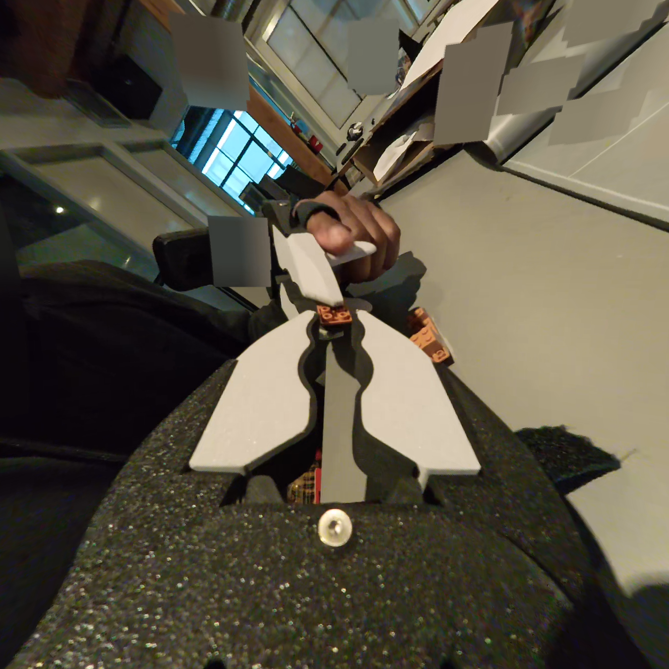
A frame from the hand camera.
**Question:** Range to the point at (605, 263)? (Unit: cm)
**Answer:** 14.3

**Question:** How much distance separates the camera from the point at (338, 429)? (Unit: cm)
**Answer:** 22.8

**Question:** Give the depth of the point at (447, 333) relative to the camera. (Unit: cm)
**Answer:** 19.8

